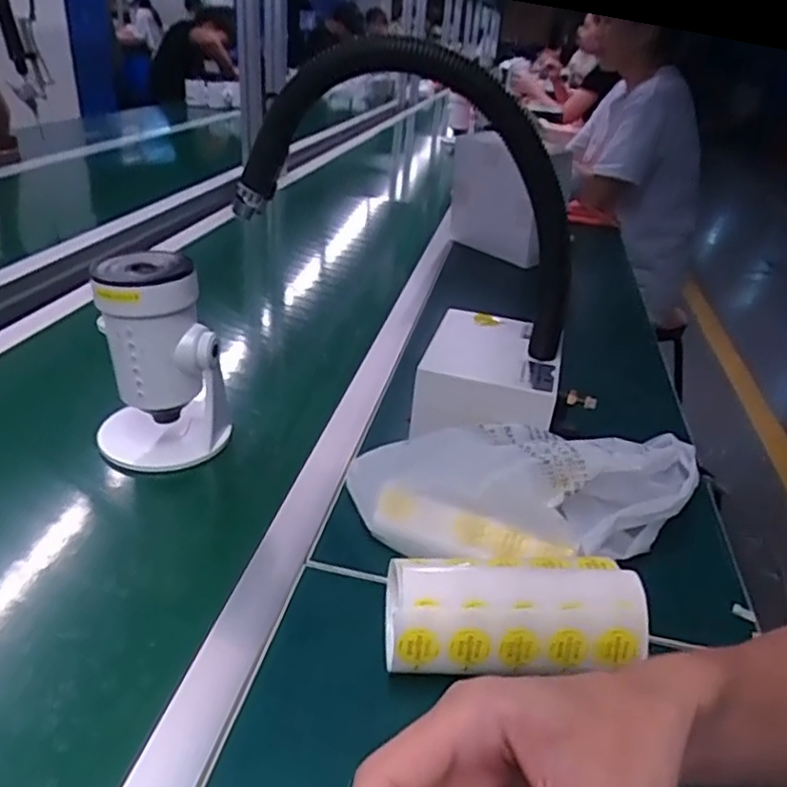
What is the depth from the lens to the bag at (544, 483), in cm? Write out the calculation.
Edge pixels: (346, 485), (697, 485)
Actual span across the view ≈ 29.5 cm
Apparent span = 697 − 346 = 351 px
Focal length ≈ 670 px
Distance from the camera = focal length × actual span ÷ apparent span = 670 × 29.5 ÷ 351 = 56.3 cm
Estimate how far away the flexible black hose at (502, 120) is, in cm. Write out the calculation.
Edge pixels: (256, 134), (569, 283)
Actual span across the view ≈ 30.6 cm
Apparent span = √((569 − 256)² + (283 − 134)²) = 347 px
Distance from the camera = focal length × actual span ÷ apparent span = 670 × 30.6 ÷ 347 = 59.1 cm
